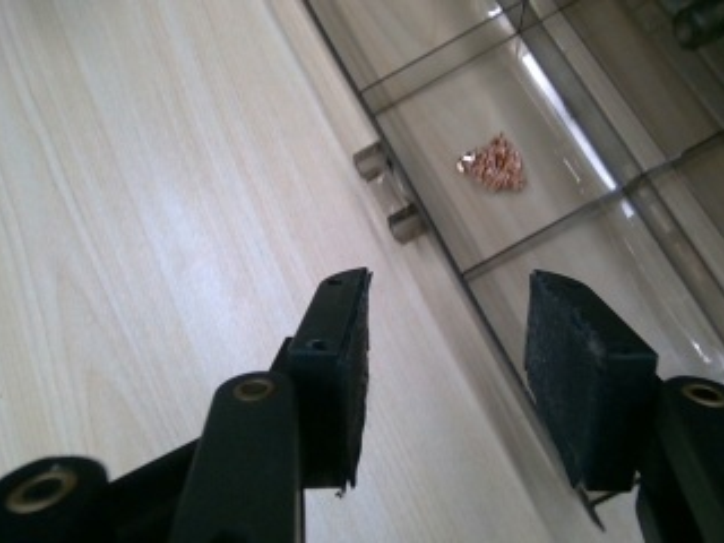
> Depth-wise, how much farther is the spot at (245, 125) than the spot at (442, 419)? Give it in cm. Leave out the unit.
3.1
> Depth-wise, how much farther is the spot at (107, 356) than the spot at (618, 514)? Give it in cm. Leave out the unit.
3.8
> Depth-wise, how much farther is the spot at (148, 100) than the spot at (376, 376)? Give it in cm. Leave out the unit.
3.5
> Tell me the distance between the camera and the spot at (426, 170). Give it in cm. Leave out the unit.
17.9
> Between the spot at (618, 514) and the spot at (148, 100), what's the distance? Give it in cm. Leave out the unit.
23.0
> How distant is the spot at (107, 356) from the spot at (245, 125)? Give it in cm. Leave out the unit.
10.1
